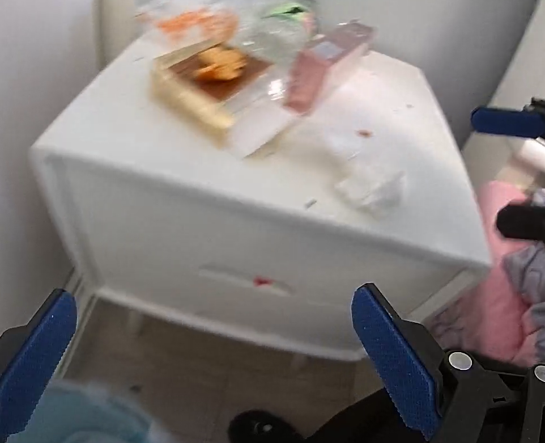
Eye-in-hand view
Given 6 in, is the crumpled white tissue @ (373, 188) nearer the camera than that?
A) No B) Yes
A) No
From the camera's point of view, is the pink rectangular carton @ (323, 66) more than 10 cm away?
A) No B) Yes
B) Yes
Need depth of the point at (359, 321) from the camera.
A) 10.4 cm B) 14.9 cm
A) 10.4 cm
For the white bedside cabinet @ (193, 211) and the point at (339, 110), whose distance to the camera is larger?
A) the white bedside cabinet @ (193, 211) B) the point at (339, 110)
B) the point at (339, 110)
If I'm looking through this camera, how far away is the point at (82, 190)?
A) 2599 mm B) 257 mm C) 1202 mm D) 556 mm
B) 257 mm
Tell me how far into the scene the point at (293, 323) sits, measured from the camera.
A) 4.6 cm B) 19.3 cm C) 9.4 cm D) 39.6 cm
D) 39.6 cm
